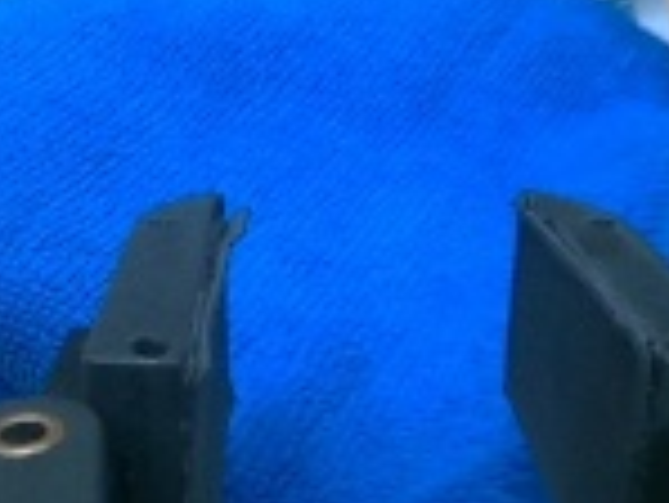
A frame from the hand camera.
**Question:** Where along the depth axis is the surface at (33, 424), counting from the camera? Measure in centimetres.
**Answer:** 7 cm

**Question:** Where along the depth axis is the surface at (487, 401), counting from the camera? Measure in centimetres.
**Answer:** 13 cm

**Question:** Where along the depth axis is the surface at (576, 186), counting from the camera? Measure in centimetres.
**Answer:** 18 cm

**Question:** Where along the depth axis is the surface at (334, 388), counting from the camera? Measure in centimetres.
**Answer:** 13 cm

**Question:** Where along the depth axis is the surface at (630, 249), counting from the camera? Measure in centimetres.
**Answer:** 9 cm

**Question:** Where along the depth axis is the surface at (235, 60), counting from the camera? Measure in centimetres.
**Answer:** 18 cm

